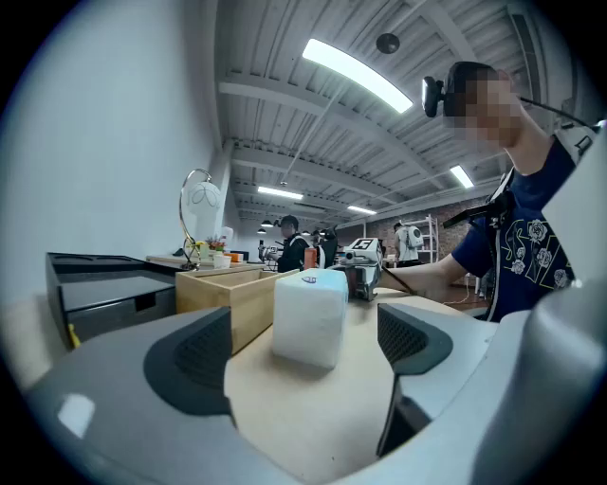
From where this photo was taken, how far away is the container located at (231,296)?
The container located at (231,296) is at a depth of 0.14 m.
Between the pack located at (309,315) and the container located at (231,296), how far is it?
The segment joining the container located at (231,296) and the pack located at (309,315) has a length of 0.09 m.
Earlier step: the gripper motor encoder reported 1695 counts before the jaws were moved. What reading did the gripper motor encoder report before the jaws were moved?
1695 counts
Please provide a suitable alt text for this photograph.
A fisheye view shows a robotic gripper around a white block on a tabletop, with people working in a large room behind it.
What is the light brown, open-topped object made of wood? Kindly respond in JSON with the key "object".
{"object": "wooden box"}
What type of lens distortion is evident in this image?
Strong fisheye distortion
